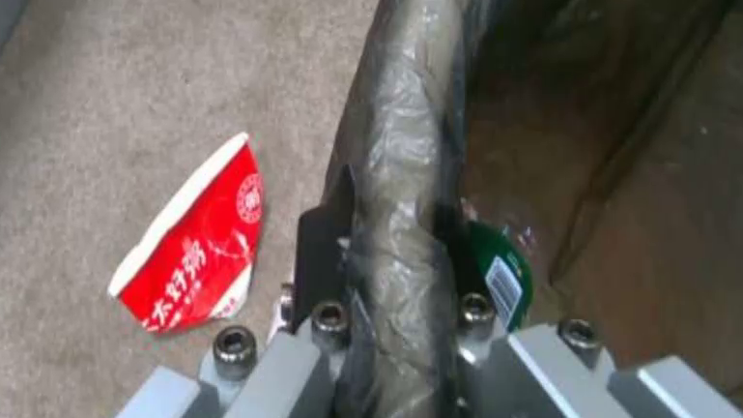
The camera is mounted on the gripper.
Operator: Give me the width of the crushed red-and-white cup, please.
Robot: Maybe 0.100 metres.
